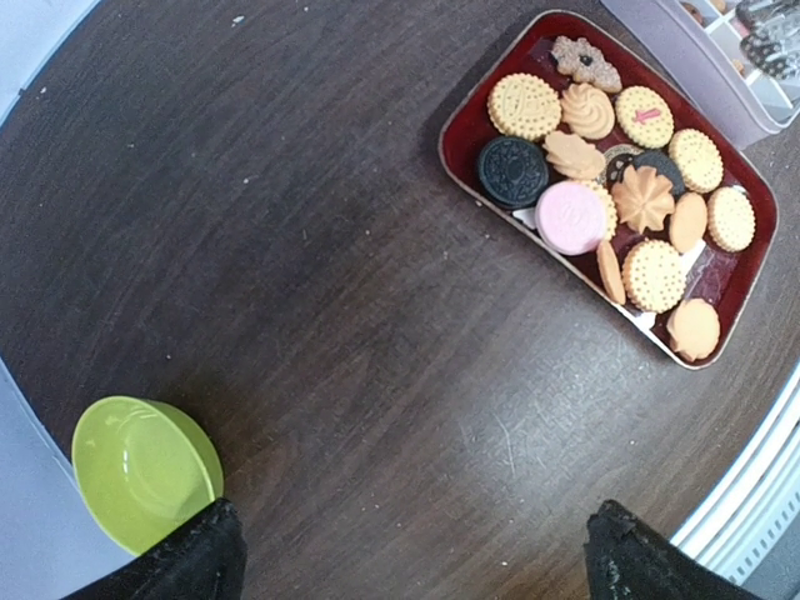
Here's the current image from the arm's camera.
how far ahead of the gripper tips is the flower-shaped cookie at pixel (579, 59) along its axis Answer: It's 0.230 m.
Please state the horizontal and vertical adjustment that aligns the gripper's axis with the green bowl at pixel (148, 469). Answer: Move the gripper 0.187 m to the left and 0.114 m down.
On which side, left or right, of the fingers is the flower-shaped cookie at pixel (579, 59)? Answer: Confirmed: right.
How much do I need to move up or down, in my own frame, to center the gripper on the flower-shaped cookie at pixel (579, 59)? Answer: 0.149 m up relative to the gripper axis.
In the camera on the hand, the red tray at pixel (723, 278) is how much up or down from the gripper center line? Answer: Should be 0.007 m up.
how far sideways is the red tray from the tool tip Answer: About 0.228 m to the right.
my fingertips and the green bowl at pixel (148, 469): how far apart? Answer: roughly 0.246 m
